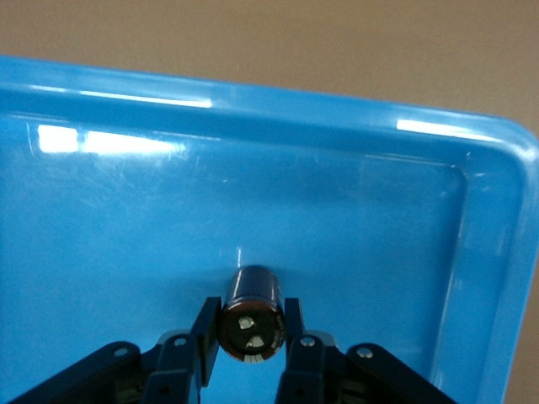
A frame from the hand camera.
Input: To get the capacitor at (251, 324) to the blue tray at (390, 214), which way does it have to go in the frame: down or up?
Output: up
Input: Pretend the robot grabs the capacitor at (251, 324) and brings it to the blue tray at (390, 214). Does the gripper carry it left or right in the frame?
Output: right
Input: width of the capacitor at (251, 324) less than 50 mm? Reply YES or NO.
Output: YES
